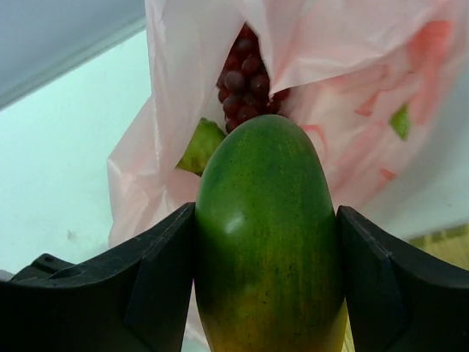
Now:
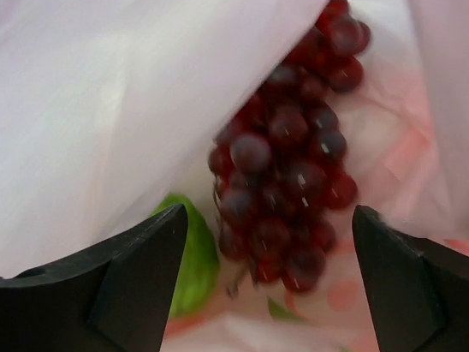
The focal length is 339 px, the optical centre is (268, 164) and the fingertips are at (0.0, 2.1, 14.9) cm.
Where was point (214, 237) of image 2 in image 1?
[223, 130]
